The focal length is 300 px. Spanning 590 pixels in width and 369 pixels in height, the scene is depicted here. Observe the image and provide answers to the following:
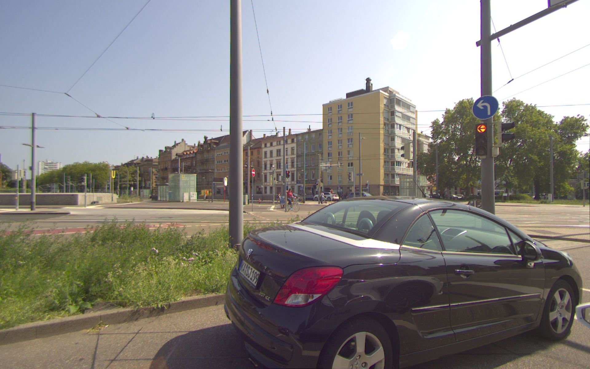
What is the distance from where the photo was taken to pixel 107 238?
19.9 ft

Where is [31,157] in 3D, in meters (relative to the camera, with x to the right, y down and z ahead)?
(-20.12, -2.12, 22.94)

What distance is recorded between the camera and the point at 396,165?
68.7m

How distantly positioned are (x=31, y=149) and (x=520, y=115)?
73.3 m

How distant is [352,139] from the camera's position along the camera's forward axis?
69299mm

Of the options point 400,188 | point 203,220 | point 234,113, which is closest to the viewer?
point 234,113

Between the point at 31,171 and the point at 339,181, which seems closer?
the point at 31,171

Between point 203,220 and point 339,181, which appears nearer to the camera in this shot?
point 203,220

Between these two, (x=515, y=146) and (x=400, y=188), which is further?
(x=515, y=146)

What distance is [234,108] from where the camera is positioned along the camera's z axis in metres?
6.04

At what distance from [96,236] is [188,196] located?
139ft

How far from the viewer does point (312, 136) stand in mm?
78096

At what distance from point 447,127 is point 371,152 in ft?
52.3

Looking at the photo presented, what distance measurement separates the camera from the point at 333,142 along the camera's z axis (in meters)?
73.1

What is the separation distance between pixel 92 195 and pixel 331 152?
49.9m

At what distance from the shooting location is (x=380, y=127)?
65727mm

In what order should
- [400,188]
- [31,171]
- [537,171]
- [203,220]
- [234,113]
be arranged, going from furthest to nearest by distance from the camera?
[537,171] → [400,188] → [31,171] → [203,220] → [234,113]

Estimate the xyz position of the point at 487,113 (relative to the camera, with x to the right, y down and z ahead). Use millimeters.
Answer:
(4908, -1824, 7811)

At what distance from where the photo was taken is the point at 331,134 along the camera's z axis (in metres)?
73.4

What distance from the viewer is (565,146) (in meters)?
57.2

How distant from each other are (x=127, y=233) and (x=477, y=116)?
866 cm

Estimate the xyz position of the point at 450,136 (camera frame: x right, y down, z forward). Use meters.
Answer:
(31.40, -9.90, 62.10)

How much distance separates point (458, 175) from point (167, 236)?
6892 centimetres
